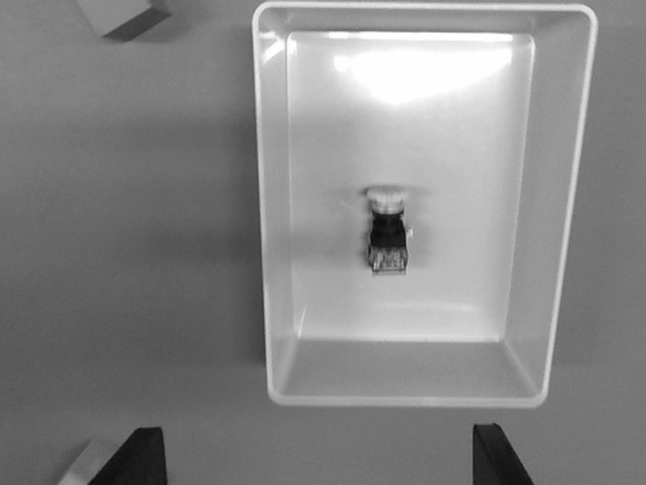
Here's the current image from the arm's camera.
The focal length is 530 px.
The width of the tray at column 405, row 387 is 24 cm.
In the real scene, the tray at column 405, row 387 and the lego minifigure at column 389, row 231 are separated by 14 cm, point to point.
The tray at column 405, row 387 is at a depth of 48 cm.
